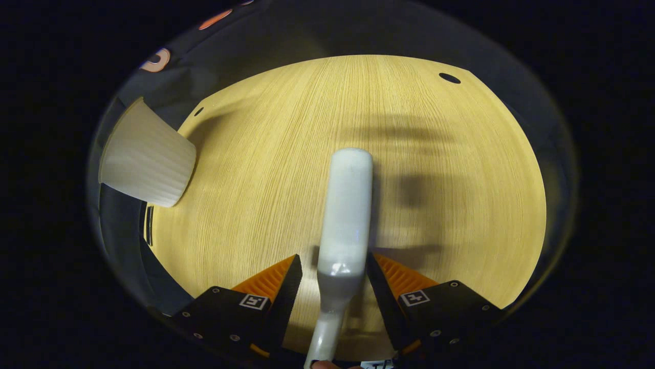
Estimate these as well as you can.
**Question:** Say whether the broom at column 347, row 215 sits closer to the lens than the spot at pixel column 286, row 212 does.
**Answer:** yep

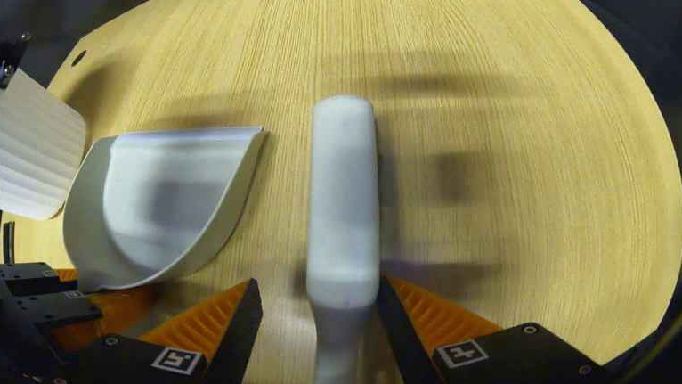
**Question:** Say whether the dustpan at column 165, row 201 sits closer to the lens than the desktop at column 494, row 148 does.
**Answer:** nope

